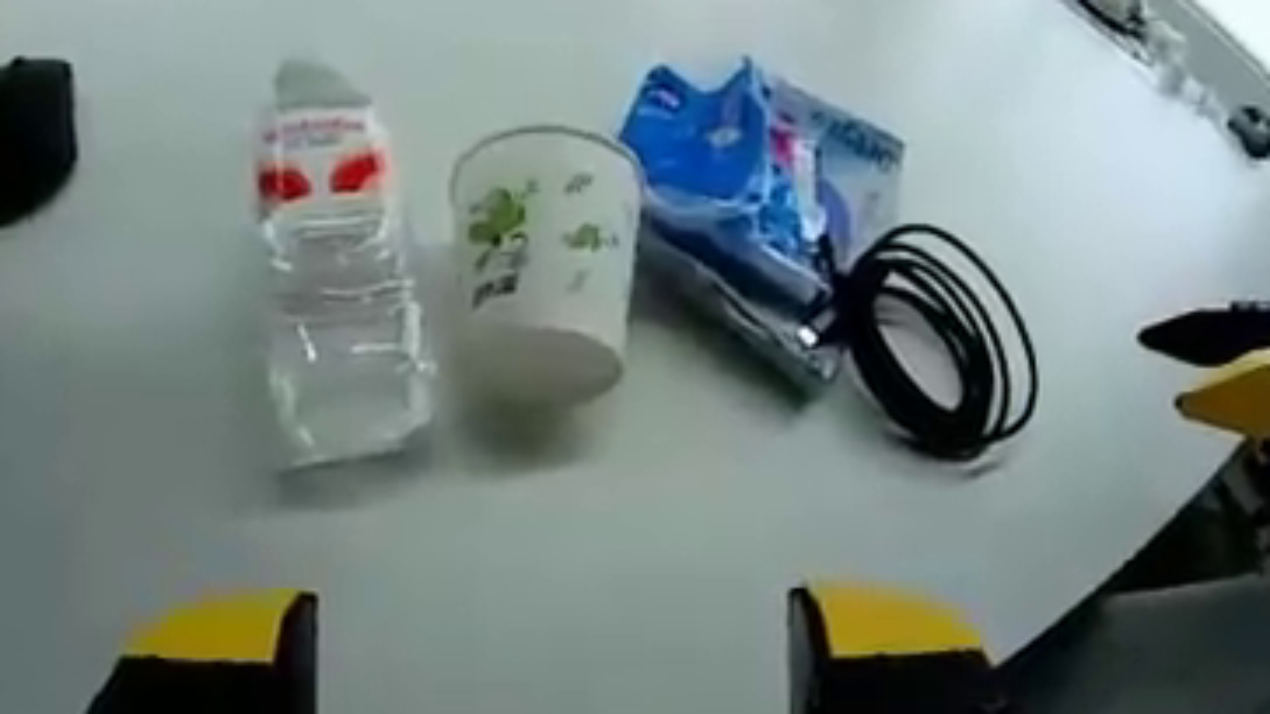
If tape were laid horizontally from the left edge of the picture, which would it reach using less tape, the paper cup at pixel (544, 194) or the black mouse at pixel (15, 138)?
The black mouse
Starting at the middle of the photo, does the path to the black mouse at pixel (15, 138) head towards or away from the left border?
Towards
